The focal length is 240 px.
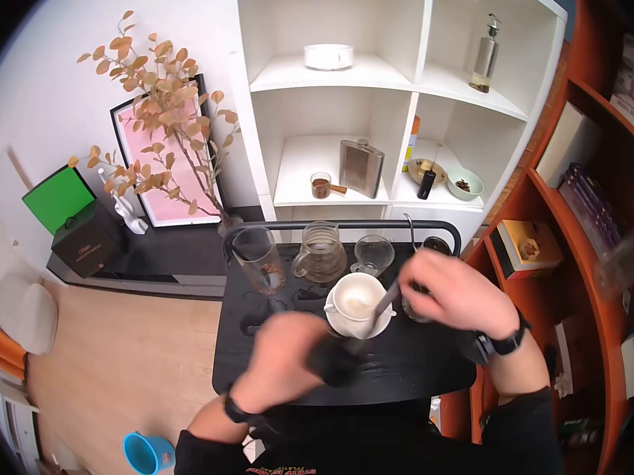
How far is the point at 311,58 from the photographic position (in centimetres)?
44.0

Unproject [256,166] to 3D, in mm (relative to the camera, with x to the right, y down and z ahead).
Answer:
(-155, -182, 595)

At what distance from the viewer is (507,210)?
2.010ft

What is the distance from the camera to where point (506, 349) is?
20.7 cm

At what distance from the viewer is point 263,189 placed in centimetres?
66.0

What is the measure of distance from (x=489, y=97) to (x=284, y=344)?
731mm

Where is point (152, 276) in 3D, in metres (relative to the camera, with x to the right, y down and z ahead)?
(-0.987, 0.221, 1.205)

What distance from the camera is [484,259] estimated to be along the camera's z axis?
0.736 meters

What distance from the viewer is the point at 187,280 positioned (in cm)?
118.6

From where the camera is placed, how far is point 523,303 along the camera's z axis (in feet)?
2.072

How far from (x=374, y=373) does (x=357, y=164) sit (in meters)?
0.526

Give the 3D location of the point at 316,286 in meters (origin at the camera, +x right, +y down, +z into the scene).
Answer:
(-0.003, 0.116, 0.567)

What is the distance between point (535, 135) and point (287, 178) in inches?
30.80

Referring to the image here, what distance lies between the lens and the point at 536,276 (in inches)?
23.87

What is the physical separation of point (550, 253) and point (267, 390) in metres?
1.027

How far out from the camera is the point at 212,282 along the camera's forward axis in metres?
1.256
